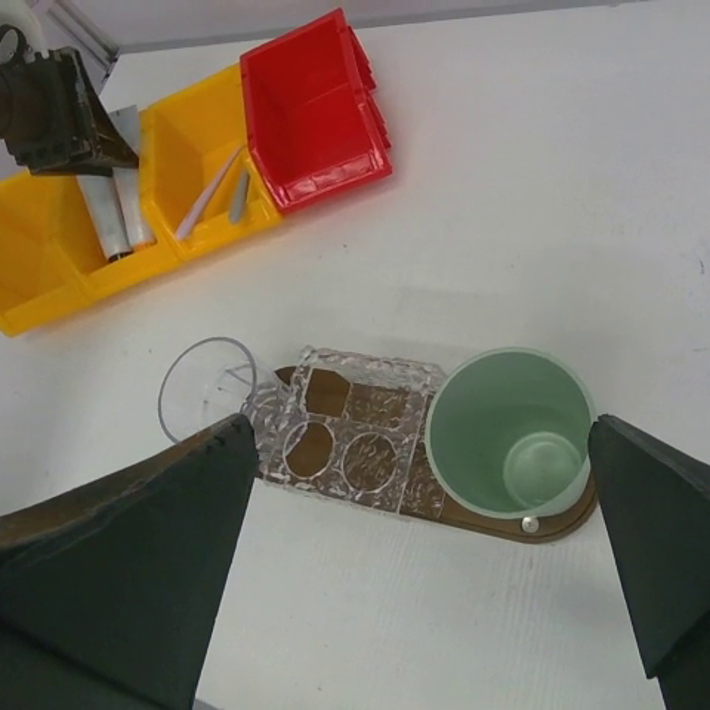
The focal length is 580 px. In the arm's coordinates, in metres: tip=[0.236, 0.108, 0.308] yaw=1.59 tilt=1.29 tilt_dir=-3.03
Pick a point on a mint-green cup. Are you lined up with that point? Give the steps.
Mint-green cup: at (509, 420)
Going straight down, the gripper lands at: (554, 529)
Gap right in the picture: about -0.018 m
Gap up in the picture: about 0.065 m
Picture right, in the arm's axes = (cos(yaw), sin(yaw)) = (cos(1.59), sin(1.59)) = (-0.019, 1.000)
Picture up, in the arm's axes = (-sin(yaw), cos(yaw)) = (-1.000, -0.019)
Move = gap right * picture right + gap up * picture up = -0.018 * (-0.019, 1.000) + 0.065 * (-1.000, -0.019) = (-0.065, -0.019) m
Target = tip + move = (0.236, 0.108) + (-0.065, -0.019) = (0.171, 0.089) m
Distance to move = sqrt((-0.065)^2 + (-0.019)^2) = 0.068 m
Lined up (within 0.02 m)? 0.068 >= 0.02, so no
